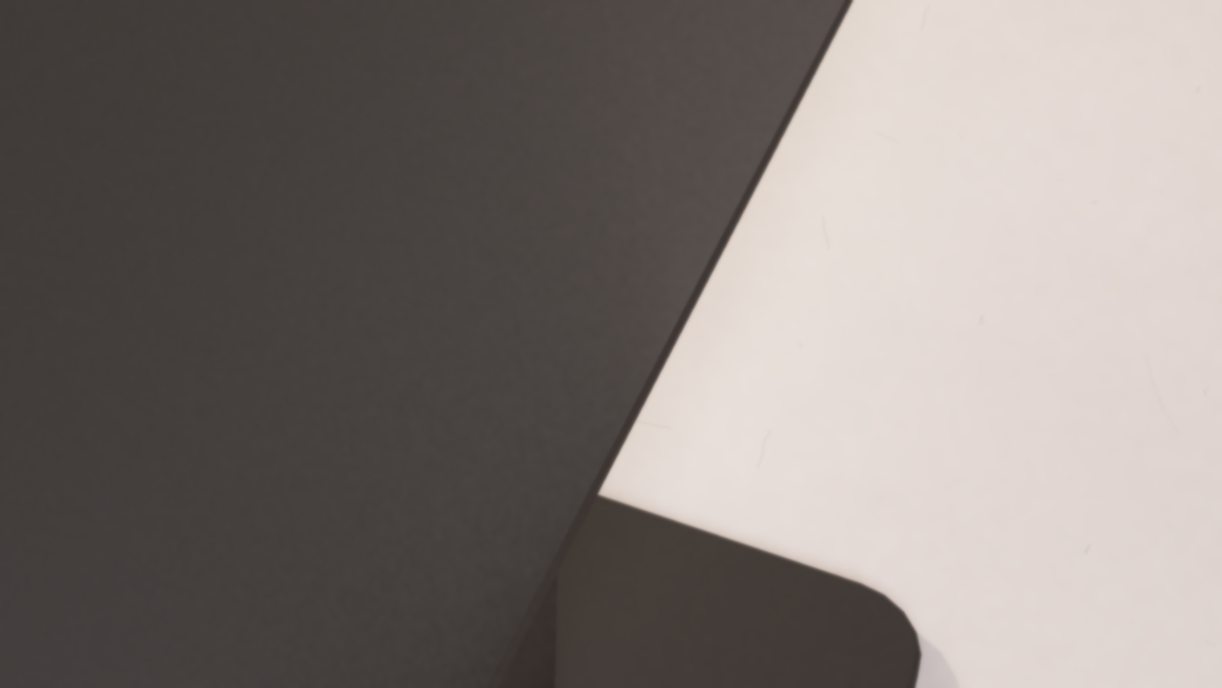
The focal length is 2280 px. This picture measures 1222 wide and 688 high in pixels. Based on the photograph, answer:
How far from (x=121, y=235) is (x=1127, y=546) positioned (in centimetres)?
49.1

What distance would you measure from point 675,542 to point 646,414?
0.060m

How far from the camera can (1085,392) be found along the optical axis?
746mm

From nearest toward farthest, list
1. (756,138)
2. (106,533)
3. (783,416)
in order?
(106,533), (756,138), (783,416)

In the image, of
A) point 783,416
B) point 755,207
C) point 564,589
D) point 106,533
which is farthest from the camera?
point 755,207

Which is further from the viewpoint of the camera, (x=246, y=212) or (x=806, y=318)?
(x=806, y=318)

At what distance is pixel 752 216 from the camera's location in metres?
0.796

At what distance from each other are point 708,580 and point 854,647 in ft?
0.158

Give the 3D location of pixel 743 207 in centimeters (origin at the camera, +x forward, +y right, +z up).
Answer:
(62.7, 3.6, 3.8)

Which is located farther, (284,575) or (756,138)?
(756,138)

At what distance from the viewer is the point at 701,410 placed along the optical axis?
2.416ft

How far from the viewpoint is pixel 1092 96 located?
0.843 meters

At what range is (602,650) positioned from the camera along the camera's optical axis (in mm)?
662

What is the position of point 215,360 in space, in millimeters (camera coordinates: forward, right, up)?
(309, -54, -2)

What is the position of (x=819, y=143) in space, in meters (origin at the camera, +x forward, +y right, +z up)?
(0.822, 0.075, 0.072)

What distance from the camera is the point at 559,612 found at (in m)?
0.670

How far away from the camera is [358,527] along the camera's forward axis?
390 millimetres

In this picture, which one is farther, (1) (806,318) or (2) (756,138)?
(1) (806,318)

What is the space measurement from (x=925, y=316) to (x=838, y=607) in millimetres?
133

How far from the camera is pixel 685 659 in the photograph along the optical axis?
0.660 meters

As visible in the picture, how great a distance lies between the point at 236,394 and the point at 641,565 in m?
0.372

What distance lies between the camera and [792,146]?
0.820m

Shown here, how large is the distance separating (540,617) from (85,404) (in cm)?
32.1
